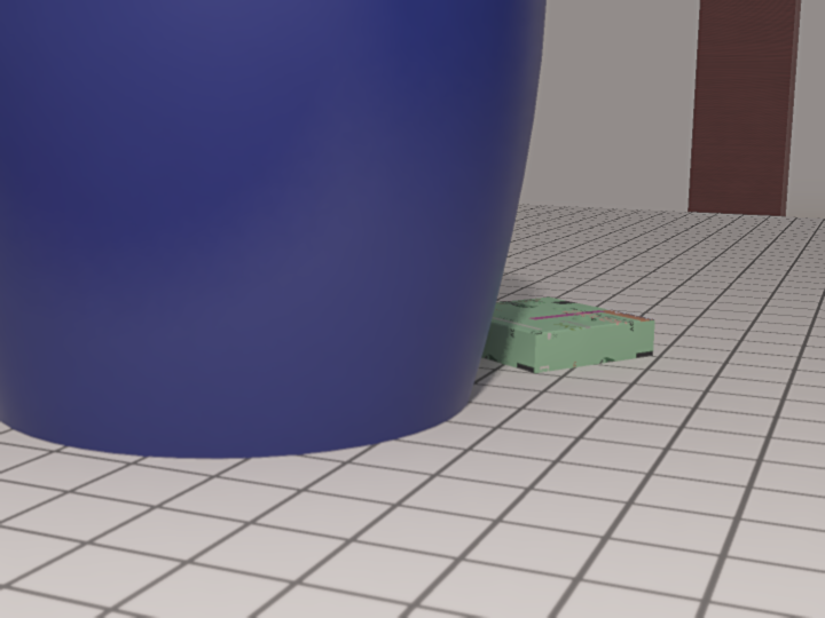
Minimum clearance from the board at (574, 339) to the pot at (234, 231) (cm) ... 2
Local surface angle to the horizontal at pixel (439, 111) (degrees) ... 84
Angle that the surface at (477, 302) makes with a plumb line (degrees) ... 12
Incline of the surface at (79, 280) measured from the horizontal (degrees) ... 79
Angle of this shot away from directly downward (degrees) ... 80
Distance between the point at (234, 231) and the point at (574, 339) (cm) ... 18
